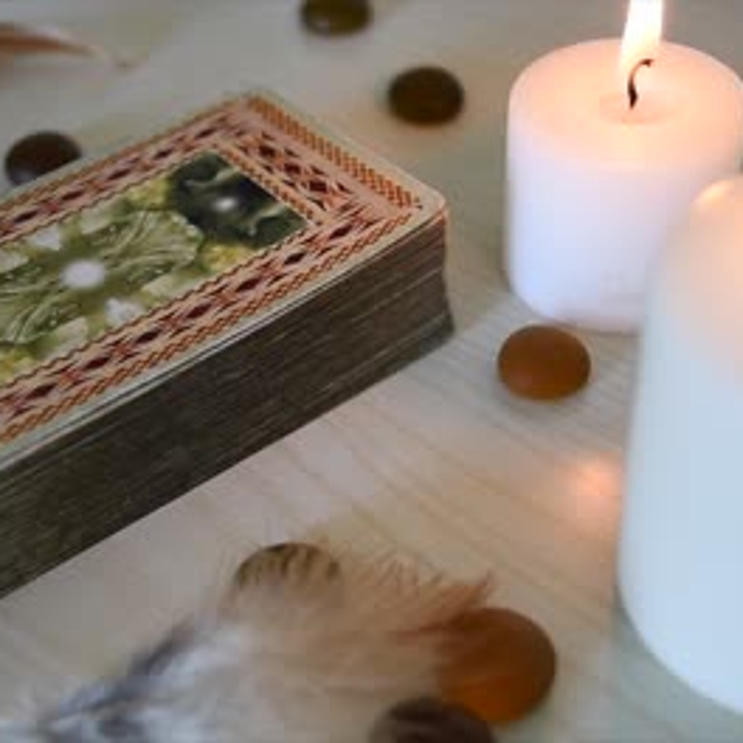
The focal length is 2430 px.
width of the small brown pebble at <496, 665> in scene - 1.8 centimeters.
